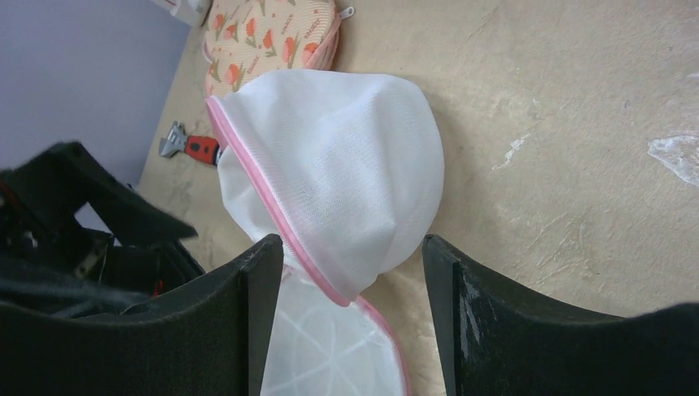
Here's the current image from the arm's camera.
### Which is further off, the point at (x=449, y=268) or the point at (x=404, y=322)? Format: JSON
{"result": "point at (x=404, y=322)"}

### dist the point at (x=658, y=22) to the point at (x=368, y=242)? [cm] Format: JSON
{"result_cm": 19.0}

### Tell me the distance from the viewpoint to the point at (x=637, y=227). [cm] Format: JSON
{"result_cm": 17.4}

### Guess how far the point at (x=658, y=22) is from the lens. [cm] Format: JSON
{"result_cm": 18.5}

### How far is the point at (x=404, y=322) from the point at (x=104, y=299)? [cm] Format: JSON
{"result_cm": 20.2}

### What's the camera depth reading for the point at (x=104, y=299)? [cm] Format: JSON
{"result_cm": 23.4}

